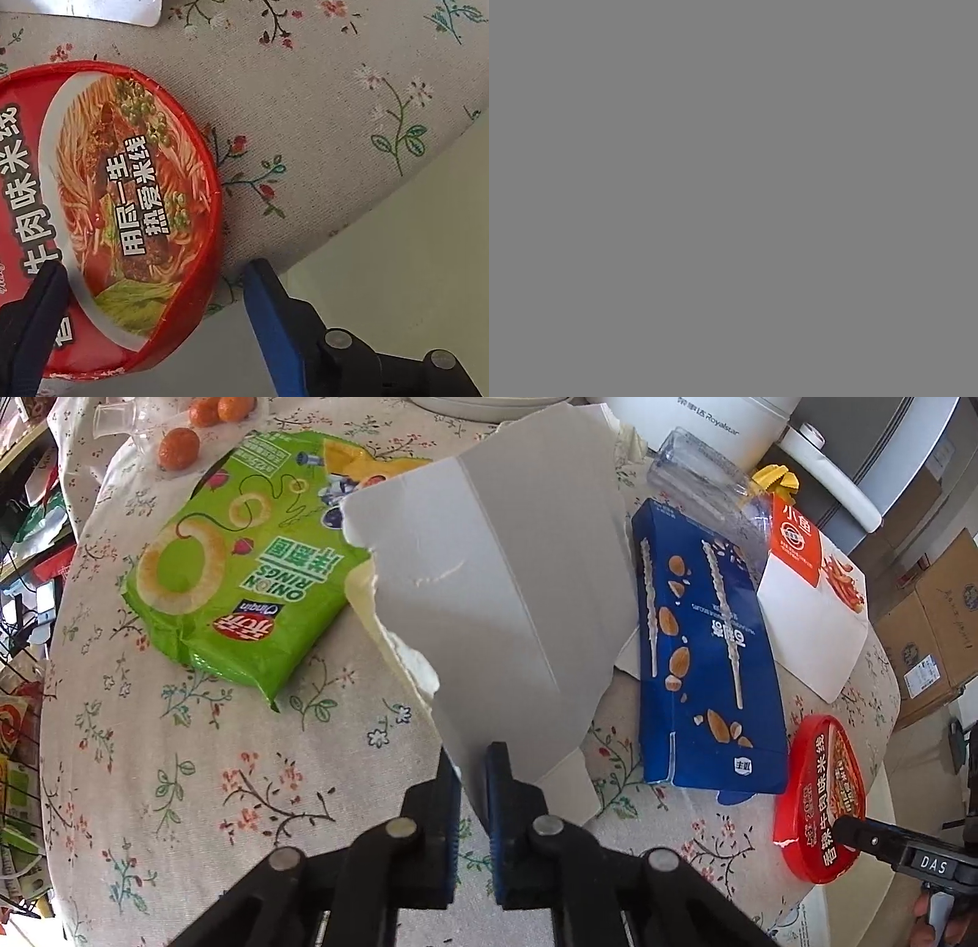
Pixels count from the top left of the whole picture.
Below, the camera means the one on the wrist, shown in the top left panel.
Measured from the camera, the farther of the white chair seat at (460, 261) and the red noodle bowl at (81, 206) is the white chair seat.
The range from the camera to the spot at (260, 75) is 132 mm.
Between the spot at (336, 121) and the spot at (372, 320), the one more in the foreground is the spot at (336, 121).
